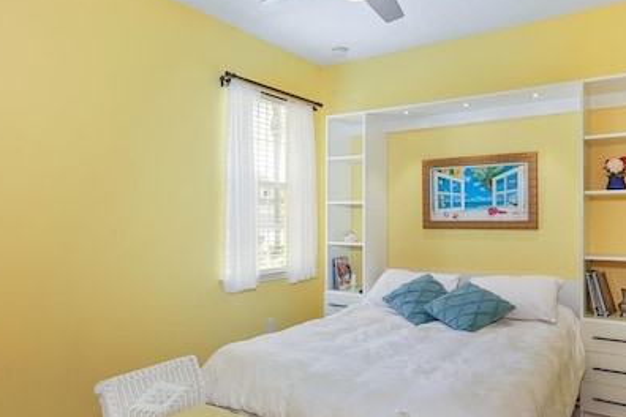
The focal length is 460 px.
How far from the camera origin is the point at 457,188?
3.71m

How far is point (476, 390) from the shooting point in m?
1.72

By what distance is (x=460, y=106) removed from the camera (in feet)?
11.6

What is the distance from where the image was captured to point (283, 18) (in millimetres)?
3469

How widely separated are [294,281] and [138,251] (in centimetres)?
144

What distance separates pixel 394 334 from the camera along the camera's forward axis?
8.65ft

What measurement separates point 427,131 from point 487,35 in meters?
0.88

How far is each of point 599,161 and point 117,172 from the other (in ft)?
10.4

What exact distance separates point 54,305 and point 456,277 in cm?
258

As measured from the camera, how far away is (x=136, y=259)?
3.05 m

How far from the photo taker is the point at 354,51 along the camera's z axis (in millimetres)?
4098

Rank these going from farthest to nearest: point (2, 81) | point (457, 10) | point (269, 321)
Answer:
point (269, 321) > point (457, 10) > point (2, 81)

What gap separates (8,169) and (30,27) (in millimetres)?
756

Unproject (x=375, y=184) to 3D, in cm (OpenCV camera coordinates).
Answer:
(55, -21, 399)

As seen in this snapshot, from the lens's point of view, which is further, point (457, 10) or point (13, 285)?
point (457, 10)

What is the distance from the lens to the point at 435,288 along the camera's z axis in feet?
10.3

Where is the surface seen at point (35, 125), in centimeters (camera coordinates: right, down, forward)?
(-145, -43, 263)

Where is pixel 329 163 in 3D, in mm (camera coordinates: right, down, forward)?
(167, -402, 4221)

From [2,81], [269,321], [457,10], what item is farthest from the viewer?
[269,321]

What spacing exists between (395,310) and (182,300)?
148 centimetres

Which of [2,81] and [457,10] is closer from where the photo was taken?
[2,81]

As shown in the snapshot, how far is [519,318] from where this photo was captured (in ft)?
9.22

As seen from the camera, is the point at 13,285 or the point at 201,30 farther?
the point at 201,30
